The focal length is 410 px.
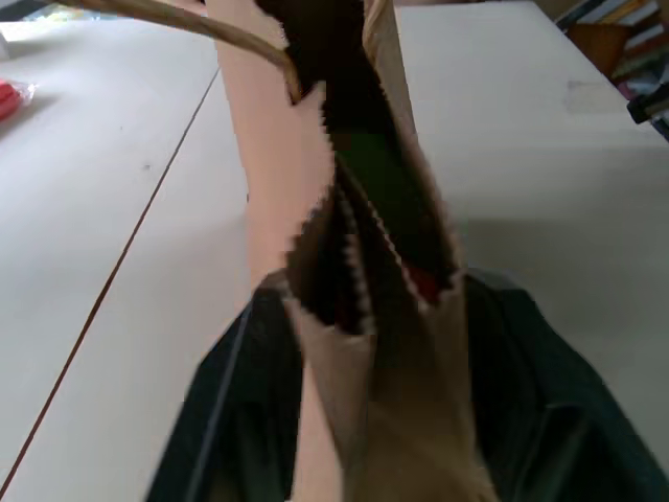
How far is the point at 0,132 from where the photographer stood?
1.163 feet

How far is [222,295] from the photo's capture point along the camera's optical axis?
22.7cm

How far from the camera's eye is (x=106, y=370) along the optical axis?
0.655 feet

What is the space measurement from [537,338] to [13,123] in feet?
1.50

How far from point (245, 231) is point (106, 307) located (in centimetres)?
8.9

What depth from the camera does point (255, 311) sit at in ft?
0.24

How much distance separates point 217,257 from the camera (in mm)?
246

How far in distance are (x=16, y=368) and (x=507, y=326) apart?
0.24 metres

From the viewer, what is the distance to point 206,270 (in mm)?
239

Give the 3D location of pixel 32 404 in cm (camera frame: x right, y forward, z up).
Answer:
(-14.1, 19.0, -7.1)

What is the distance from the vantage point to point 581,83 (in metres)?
0.38

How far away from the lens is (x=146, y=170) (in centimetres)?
30.6

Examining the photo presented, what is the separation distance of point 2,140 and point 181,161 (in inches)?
6.67

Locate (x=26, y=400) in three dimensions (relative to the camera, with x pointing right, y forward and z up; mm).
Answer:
(-145, 191, -70)

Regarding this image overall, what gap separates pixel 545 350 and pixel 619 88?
420 mm

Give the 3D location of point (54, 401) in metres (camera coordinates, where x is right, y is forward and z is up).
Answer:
(-0.131, 0.190, -0.070)

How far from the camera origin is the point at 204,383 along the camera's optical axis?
64 mm

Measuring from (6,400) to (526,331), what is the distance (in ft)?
0.76
